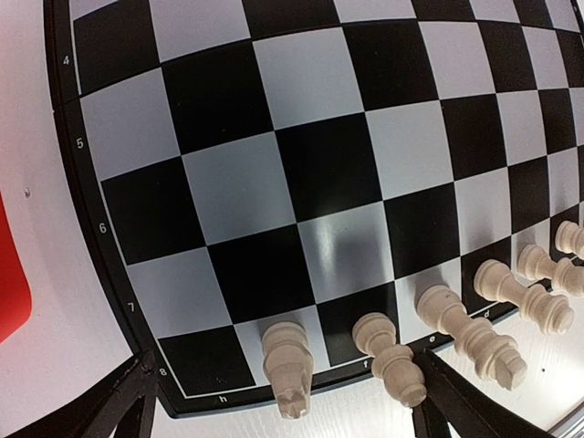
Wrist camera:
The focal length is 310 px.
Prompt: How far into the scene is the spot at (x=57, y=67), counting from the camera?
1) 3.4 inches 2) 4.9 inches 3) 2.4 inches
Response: 1)

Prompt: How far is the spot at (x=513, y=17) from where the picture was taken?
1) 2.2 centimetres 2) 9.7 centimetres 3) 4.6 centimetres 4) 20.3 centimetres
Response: 2)

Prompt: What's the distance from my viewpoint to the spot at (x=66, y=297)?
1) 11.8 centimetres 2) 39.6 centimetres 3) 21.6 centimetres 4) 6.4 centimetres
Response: 1)

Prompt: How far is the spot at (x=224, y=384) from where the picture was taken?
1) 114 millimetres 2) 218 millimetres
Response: 1)

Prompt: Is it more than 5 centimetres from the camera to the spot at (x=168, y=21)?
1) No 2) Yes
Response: 2)

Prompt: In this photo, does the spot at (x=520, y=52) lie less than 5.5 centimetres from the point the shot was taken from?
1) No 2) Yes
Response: 1)

